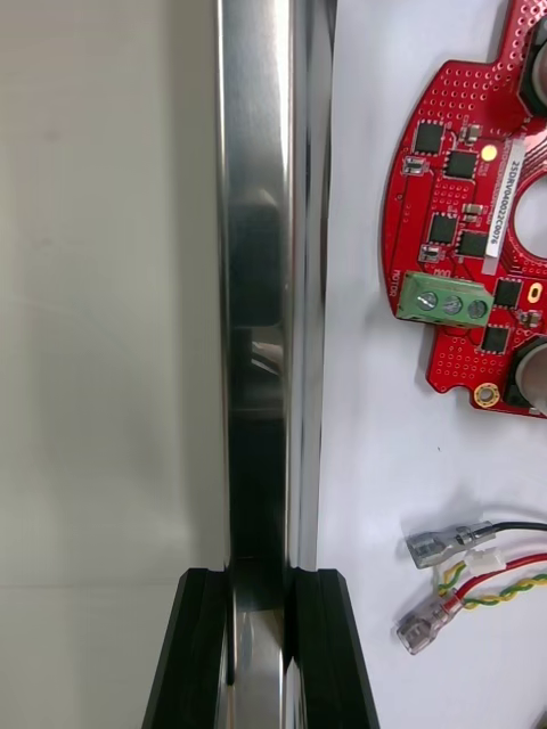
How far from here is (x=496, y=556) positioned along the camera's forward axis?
0.202 metres

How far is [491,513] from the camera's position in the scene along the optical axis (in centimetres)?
21.2

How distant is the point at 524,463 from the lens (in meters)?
0.207

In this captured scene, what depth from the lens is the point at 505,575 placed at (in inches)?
8.24

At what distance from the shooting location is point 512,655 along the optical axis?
0.767ft

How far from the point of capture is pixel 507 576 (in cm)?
20.9
